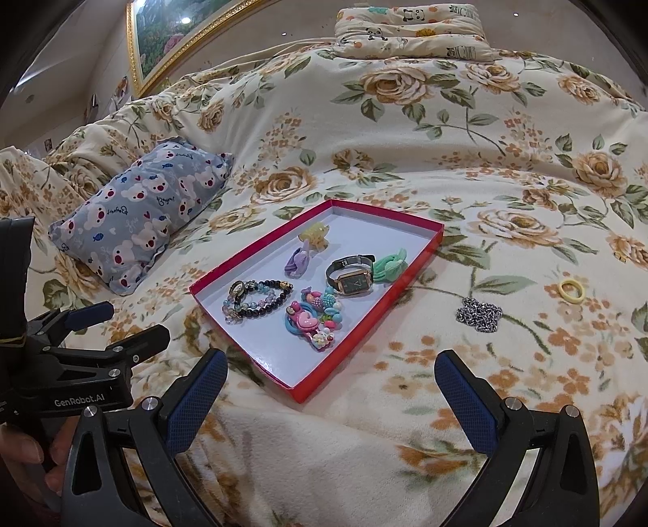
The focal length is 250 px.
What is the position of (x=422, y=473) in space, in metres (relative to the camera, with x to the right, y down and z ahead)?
(0.053, 0.111, 0.102)

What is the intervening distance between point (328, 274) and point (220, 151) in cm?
70.5

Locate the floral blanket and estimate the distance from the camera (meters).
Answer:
(405, 134), 0.504 meters

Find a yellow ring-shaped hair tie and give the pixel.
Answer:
(571, 290)

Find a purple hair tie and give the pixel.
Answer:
(299, 262)

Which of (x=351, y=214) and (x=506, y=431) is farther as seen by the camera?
(x=351, y=214)

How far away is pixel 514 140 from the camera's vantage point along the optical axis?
0.40 metres

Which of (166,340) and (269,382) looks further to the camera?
(269,382)

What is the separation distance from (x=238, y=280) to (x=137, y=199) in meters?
0.44

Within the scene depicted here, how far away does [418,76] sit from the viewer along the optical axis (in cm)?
43.6

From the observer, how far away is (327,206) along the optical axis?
0.44m

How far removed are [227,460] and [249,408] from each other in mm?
45

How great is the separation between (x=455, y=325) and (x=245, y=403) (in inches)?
7.83

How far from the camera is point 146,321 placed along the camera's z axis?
0.35m

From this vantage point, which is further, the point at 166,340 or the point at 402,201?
the point at 402,201

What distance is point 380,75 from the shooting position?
1.509 ft

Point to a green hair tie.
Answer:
[388, 264]

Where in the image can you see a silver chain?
(480, 314)

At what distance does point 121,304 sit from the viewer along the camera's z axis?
40.0cm

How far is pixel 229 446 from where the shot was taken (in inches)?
5.32

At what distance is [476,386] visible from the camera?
7.5cm

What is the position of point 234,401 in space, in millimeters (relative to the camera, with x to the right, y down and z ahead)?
(-78, 101, 178)

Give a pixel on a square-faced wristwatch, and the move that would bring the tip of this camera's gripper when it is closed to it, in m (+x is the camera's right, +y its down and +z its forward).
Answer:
[351,277], offset (0.023, -0.038, 0.136)
